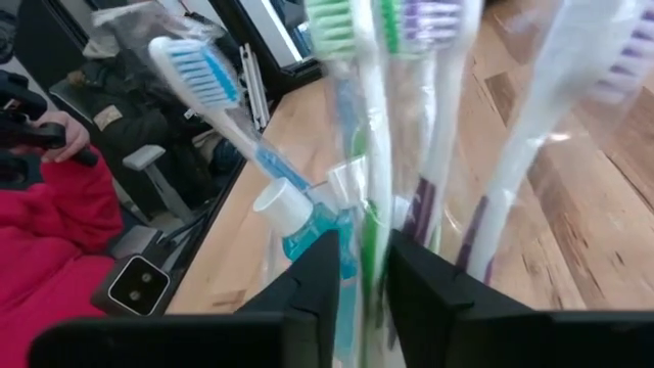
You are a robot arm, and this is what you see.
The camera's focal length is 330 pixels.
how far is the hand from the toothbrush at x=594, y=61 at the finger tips The gap from the gripper tips to the toothbrush at x=594, y=61 is around 79 mm.
